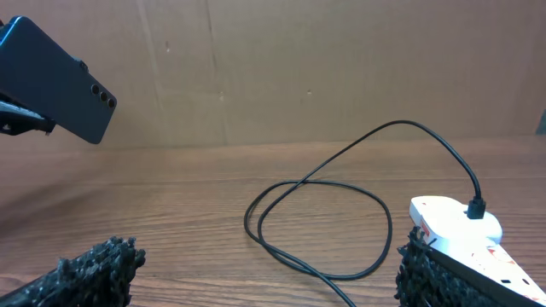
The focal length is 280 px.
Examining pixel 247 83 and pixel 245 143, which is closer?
pixel 247 83

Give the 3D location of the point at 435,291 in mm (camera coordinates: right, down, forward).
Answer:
(47, 39, 78)

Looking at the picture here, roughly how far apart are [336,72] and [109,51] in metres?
0.487

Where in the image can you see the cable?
(316,184)

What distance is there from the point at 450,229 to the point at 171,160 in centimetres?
51.7

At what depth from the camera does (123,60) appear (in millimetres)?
600

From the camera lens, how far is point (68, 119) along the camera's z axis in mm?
325

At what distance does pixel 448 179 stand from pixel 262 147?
0.361 meters

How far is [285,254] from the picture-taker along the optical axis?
0.322 meters

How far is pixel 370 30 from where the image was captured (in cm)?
53.0

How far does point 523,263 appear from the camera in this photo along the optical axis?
29.8 centimetres

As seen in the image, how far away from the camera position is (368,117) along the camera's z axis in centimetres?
60.1

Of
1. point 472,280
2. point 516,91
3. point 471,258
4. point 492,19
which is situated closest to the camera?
point 472,280

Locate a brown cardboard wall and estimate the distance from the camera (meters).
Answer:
(298,59), 0.564 meters

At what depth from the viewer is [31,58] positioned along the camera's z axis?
274 millimetres

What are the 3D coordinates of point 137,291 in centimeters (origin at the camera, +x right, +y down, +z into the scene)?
(-14.7, 15.4, 30.4)

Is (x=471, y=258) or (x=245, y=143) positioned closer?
(x=471, y=258)

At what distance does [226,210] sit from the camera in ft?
1.396

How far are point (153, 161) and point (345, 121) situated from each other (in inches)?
16.87
